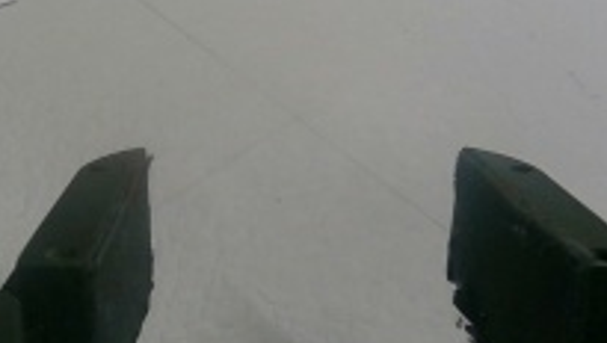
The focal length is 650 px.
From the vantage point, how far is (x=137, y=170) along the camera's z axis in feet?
0.312

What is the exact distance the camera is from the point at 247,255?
6.09 inches

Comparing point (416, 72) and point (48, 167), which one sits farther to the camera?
point (416, 72)

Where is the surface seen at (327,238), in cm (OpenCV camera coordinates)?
(0.6, 1.6, 16.2)

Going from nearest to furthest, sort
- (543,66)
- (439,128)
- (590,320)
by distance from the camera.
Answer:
(590,320), (439,128), (543,66)

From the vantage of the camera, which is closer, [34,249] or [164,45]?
[34,249]

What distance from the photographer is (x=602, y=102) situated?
0.694ft

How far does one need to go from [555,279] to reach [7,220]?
0.413 feet

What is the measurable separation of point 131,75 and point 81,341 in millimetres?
132

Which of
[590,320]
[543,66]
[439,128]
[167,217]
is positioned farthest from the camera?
[543,66]

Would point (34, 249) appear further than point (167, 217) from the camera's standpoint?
No

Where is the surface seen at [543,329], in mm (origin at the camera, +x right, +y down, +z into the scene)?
(28, 18, 78)

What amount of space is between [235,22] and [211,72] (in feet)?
0.089

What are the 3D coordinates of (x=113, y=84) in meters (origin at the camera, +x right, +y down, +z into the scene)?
(-0.057, -0.026, 0.188)

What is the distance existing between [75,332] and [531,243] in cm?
5.4

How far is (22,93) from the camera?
0.590ft

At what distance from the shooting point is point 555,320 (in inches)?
2.96

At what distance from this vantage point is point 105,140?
0.172 metres

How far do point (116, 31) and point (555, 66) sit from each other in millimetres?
145

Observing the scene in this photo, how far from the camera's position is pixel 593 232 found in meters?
0.077

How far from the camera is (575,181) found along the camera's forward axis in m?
0.187

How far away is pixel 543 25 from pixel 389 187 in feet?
0.340

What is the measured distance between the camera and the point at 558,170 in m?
0.189
